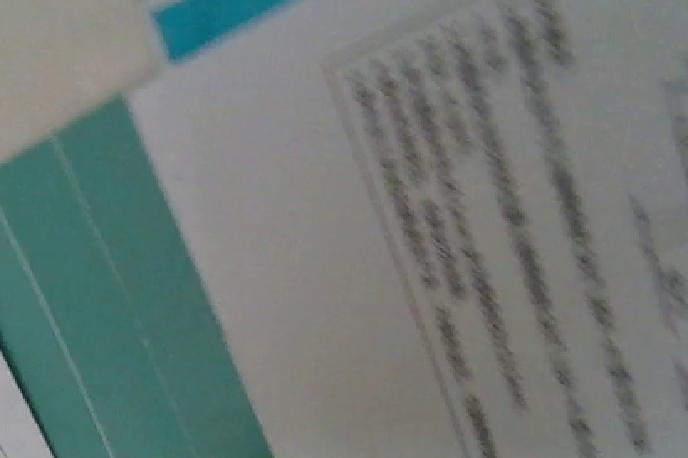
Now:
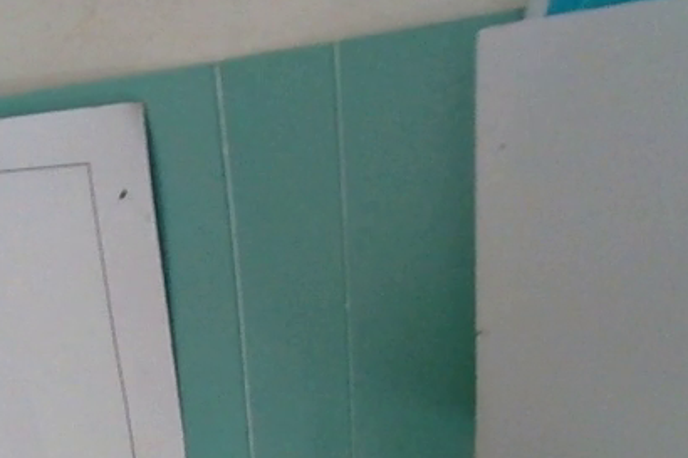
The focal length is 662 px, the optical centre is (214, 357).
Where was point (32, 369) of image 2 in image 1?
out of view
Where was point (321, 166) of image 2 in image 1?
[78, 234]
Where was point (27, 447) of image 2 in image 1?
out of view
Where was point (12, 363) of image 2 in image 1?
out of view
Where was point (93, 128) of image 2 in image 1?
out of view
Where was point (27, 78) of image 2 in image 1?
out of view
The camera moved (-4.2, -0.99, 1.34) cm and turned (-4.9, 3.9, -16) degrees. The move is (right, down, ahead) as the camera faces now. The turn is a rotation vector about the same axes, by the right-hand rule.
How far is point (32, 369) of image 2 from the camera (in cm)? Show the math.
In image 1: out of view, so can't triangulate
Depth ≈ 15.0 cm
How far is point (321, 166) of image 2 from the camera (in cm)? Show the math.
In image 1: (78, 234)
Lens distortion: small
Without the rotation = (78, 234) rotated by (4.9, -3.9, 16) degrees = (76, 132)
Parallax in x = 76 − 321 = -245 px
Pixels from centre = 76 − 214 = -138 px
Depth = (focal length × move right − pixels from centre × move ahead) / parallax = (662 × (-4.2) − (-138) × 1.34) / (-245) = (-2780.4 − (-184.92)) / (-245) = -2595.48 / (-245) = 10.6 cm
